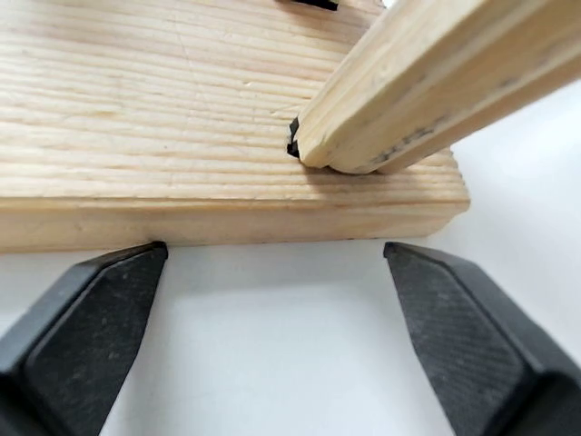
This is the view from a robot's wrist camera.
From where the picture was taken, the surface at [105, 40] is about 9 centimeters away.
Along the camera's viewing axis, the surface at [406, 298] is 8 centimeters out.
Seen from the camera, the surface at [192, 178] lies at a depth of 8 centimeters.
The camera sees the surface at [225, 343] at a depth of 9 centimeters.
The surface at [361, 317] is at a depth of 11 centimeters.
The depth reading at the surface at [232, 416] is 8 centimeters.
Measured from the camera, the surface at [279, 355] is 9 centimeters away.
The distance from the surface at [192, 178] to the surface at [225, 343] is 5 centimeters.
